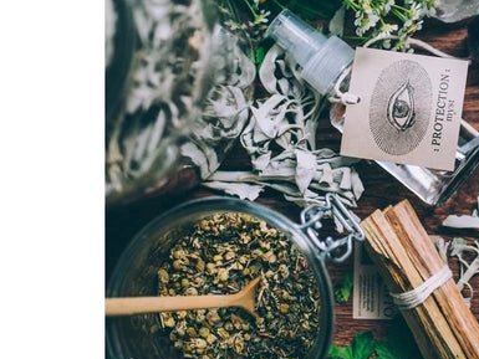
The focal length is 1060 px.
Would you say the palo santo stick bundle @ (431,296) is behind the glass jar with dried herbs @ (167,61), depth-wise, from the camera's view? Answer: yes
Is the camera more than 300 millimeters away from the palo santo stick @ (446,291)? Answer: yes
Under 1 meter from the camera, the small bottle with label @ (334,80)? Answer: yes
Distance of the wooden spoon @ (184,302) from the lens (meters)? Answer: approximately 0.471 meters
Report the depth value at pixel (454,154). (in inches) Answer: approximately 21.2 inches
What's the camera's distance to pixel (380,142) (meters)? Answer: approximately 0.535 meters
